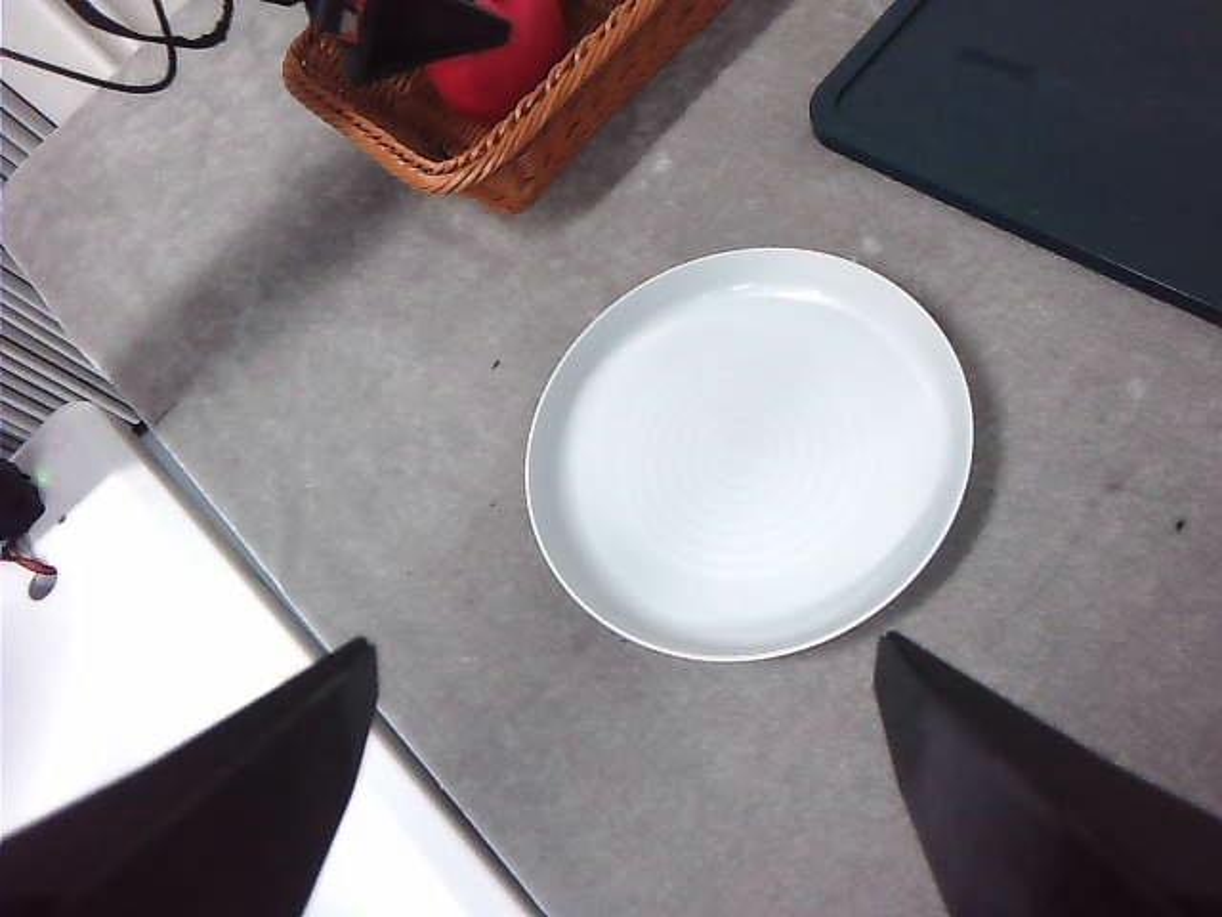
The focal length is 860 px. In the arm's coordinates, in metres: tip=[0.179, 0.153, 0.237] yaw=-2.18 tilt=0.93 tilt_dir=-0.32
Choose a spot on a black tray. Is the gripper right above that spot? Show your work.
Black tray: at (1062, 119)
Going straight down, the gripper lands at: (846, 827)
Gap right in the image ≈ 0.129 m
Gap up in the image ≈ 0.279 m
Image right, in the arm's axes = (cos(yaw), sin(yaw)) = (cos(-2.18), sin(-2.18)) = (-0.572, -0.820)
Image up, in the arm's axes = (-sin(yaw), cos(yaw)) = (0.820, -0.572)
Move = gap right × image right + gap up × image up = 0.129 × (-0.572, -0.820) + 0.279 × (0.820, -0.572) = (0.155, -0.265) m
Goal = tip + move = (0.179, 0.153) + (0.155, -0.265) = (0.334, -0.112) m
Distance to move = √(0.155² + (-0.265)²) = 0.307 m
Lined up (within 0.02 m)? 0.307 ≥ 0.02, so no
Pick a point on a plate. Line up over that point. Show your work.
Plate: at (749, 449)
Going straight down, the gripper lands at: (846, 827)
Gap right in the image ≈ -0.021 m
Gap up in the image ≈ 0.147 m
Image right, in the arm's axes = (cos(yaw), sin(yaw)) = (cos(-2.18), sin(-2.18)) = (-0.572, -0.820)
Image up, in the arm's axes = (-sin(yaw), cos(yaw)) = (0.820, -0.572)
Move = gap right × image right + gap up × image up = -0.021 × (-0.572, -0.820) + 0.147 × (0.820, -0.572) = (0.133, -0.067) m
Goal = tip + move = (0.179, 0.153) + (0.133, -0.067) = (0.312, 0.086) m
Distance to move = √(0.133² + (-0.067)²) = 0.149 m
Lined up to begin with (within 0.02 m)? 0.149 ≥ 0.02, so no
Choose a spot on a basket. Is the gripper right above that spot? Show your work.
Basket: at (499, 163)
Going straight down, the gripper lands at: (846, 827)
Gap right in the image ≈ -0.118 m
Gap up in the image ≈ 0.287 m
Image right, in the arm's axes = (cos(yaw), sin(yaw)) = (cos(-2.18), sin(-2.18)) = (-0.572, -0.820)
Image up, in the arm's axes = (-sin(yaw), cos(yaw)) = (0.820, -0.572)
Move = gap right × image right + gap up × image up = -0.118 × (-0.572, -0.820) + 0.287 × (0.820, -0.572) = (0.303, -0.067) m
Goal = tip + move = (0.179, 0.153) + (0.303, -0.067) = (0.482, 0.086) m
Distance to move = √(0.303² + (-0.067)²) = 0.310 m
Lined up (within 0.02 m)? 0.310 ≥ 0.02, so no
